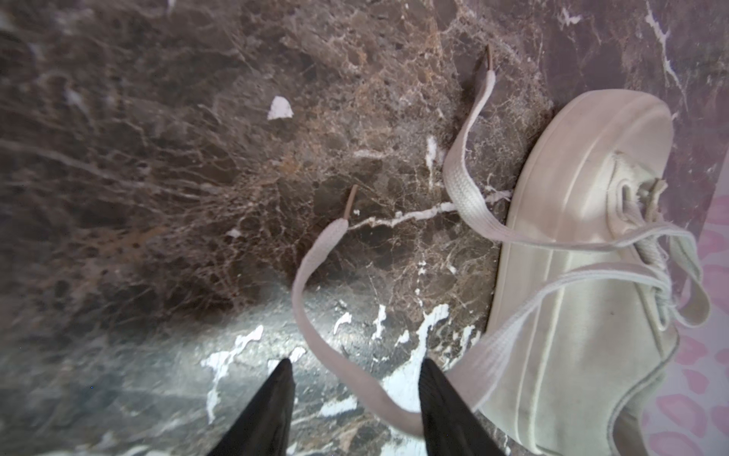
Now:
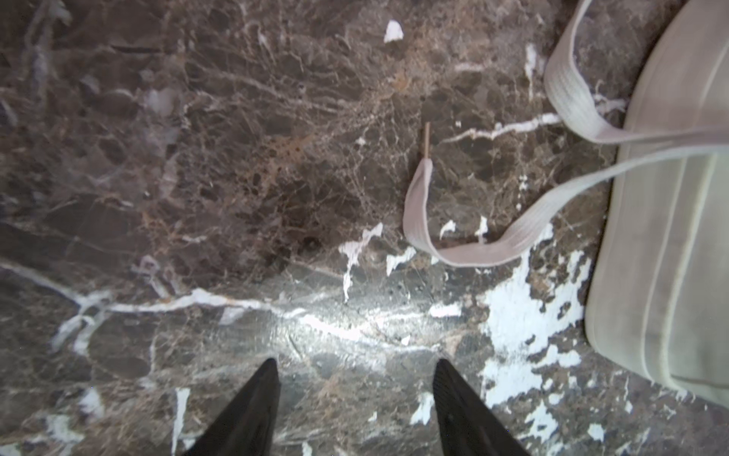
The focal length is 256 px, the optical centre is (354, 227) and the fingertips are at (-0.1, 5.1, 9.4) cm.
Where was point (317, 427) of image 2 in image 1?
out of view
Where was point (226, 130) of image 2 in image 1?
[4, 222]
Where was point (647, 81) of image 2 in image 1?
[526, 179]
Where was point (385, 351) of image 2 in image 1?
out of view
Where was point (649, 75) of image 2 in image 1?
[527, 174]
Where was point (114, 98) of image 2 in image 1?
out of view
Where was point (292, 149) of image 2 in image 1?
[126, 246]
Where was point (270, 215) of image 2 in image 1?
[87, 334]
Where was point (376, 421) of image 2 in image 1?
out of view
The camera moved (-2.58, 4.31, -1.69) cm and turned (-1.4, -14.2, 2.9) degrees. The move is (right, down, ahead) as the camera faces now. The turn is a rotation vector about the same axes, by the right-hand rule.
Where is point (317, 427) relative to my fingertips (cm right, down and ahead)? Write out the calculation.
Match in image 1: out of view, so can't triangulate
Estimated depth ≈ 15.8 cm
Right of the camera ≈ -2.3 cm
Down from the camera ≈ 11.6 cm
Offset = (right, down, depth) − fingertips = (-2.3, 11.6, 15.8) − (-0.1, 5.1, 9.4) = (-2.2, 6.5, 6.4) cm
Between the fingers? no
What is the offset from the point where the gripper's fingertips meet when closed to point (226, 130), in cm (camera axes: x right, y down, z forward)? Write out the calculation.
Match in image 1: (4, 222)
Lens distortion: small
Without the rotation = (4, 222) rotated by (1.4, 14.2, -2.9) degrees = (142, 230)
Parallax in y = 230 − 130 = 100 px
Pixels from centre = 230 − 227 = 3 px
Depth = (focal length × move down − pixels from centre × move ahead) ÷ parallax = (256 × 4.31 − 3 × (-1.69)) ÷ 100 = (1103.36 − (-5.07)) ÷ 100 = 1108.43 ÷ 100 = 11.1 cm
Right of the camera ≈ -5.6 cm
Down from the camera ≈ -3.9 cm
Offset = (right, down, depth) − fingertips = (-5.6, -3.9, 11.1) − (-0.1, 5.1, 9.4) = (-5.5, -9.0, 1.7) cm
Between the fingers? no
